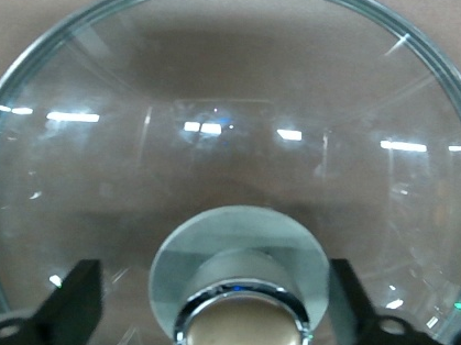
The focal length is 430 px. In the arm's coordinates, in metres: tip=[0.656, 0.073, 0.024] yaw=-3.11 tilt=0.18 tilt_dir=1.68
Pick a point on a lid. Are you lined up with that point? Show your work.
Lid: pixel (206, 89)
Going straight down, the gripper lands at: (215, 272)
Offset right in the picture: about -0.003 m
Offset up in the picture: about 0.065 m
Picture right, in the arm's axes = (cos(yaw), sin(yaw)) = (cos(-3.11), sin(-3.11)) = (-1.000, -0.032)
Picture up, in the arm's axes = (-sin(yaw), cos(yaw)) = (0.032, -1.000)
Move = offset right * picture right + offset up * picture up = -0.003 * (-1.000, -0.032) + 0.065 * (0.032, -1.000) = (0.005, -0.065) m
Target = tip + move = (0.656, 0.073) + (0.005, -0.065) = (0.661, 0.008) m
Length of the move = sqrt(0.005^2 + (-0.065)^2) = 0.065 m
Lined up (within 0.02 m)? 0.065 >= 0.02, so no
